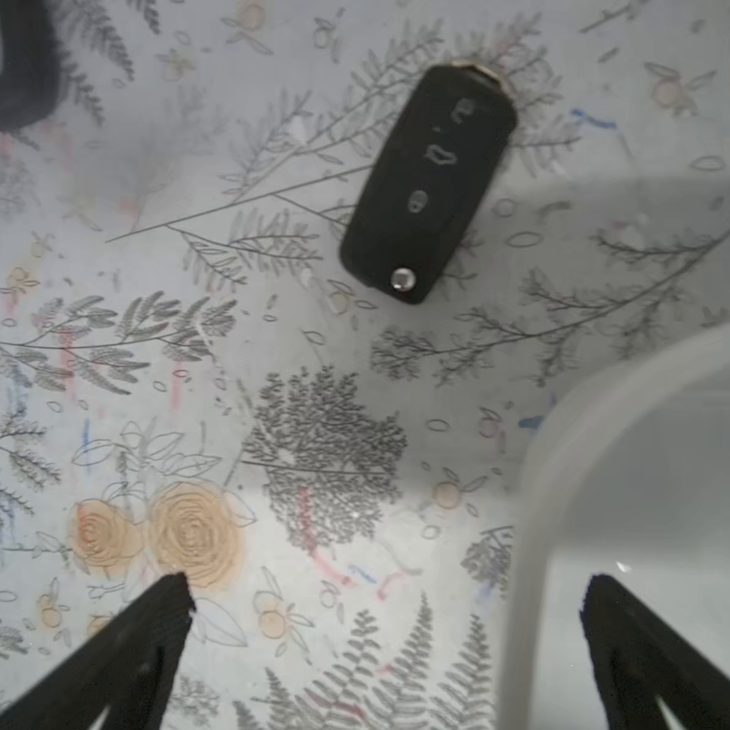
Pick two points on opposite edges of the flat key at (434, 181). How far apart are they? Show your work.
True size: about 3.3 cm
Edges: (379, 152), (479, 205)
Size in pixels = sqrt((479 - 379)^2 + (205 - 152)^2) = 113 px
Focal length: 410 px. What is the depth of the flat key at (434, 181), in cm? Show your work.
Depth = focal length * true size / size in pixels = 410 * 3.3 / 113 = 12.0 cm
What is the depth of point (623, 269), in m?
0.128
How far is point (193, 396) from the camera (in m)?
0.150
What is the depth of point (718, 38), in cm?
12.0
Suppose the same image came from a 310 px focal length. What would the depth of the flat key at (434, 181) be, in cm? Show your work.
Depth = focal length * true size / size in pixels = 310 * 3.3 / 113 = 9.1 cm
